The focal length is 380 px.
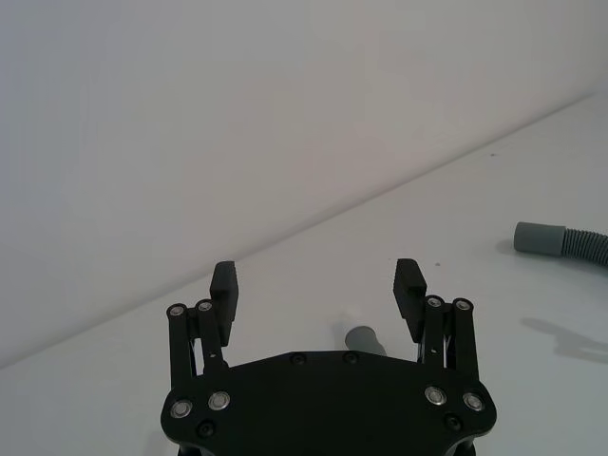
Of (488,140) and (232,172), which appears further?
(488,140)

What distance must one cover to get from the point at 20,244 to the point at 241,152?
0.843 ft

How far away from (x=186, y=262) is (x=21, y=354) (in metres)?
0.21

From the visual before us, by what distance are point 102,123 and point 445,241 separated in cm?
39.6

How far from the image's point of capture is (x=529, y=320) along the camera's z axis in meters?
0.31

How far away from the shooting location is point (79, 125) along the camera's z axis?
370 mm

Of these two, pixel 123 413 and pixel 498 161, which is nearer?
pixel 123 413

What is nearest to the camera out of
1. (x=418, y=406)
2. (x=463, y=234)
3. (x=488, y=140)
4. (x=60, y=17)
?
(x=418, y=406)

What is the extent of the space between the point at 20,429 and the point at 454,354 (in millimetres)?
419

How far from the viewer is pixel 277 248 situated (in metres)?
0.52

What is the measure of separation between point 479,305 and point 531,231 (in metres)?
0.10

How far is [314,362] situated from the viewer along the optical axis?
0.360 feet

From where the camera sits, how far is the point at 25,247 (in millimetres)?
394

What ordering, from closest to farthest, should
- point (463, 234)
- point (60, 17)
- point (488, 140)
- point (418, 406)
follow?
point (418, 406) < point (60, 17) < point (463, 234) < point (488, 140)

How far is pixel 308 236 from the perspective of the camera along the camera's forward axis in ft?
1.73

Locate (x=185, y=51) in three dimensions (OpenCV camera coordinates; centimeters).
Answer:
(-11.9, -18.0, 37.6)

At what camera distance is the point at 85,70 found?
35.2 centimetres

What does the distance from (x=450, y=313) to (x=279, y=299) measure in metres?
0.30

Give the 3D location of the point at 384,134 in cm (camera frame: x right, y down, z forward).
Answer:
(11.4, -13.3, 52.4)

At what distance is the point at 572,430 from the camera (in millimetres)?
232

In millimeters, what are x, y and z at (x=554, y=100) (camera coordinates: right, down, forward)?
(466, -239, 685)

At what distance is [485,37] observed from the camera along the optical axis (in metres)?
0.54
